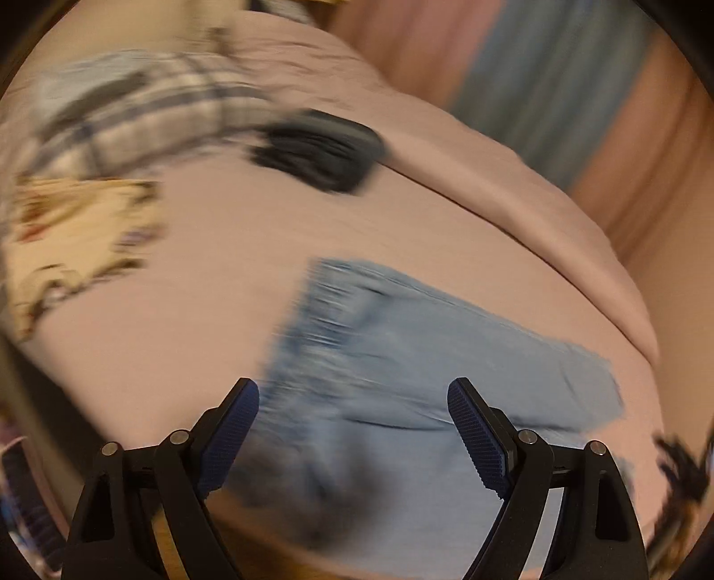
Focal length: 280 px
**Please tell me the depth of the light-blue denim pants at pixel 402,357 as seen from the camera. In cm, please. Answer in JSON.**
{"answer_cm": 25.9}

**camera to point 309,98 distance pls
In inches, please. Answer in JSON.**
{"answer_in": 20.7}

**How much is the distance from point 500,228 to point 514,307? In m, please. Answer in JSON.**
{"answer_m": 0.256}

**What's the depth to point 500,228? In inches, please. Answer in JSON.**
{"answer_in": 21.7}

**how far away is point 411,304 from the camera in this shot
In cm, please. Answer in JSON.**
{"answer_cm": 30.8}

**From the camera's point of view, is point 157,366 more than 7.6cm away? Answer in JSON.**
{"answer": true}

